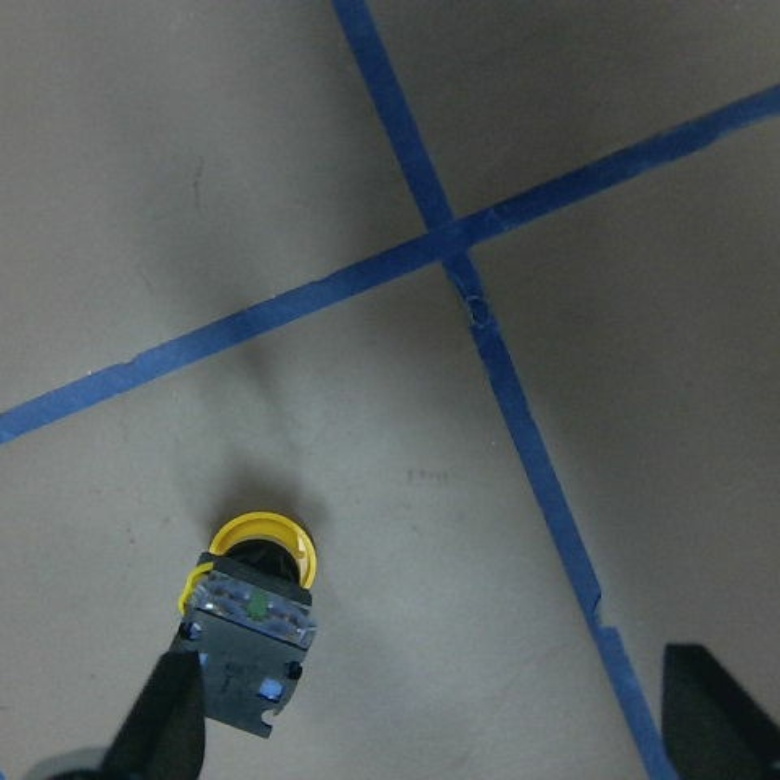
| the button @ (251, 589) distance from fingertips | 7.5 centimeters |
